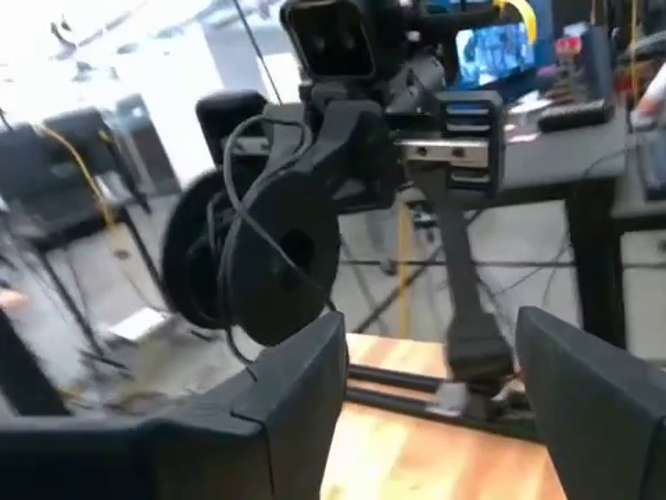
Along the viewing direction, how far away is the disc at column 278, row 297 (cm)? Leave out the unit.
17.2
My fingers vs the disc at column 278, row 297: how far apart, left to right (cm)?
5.5 to the left
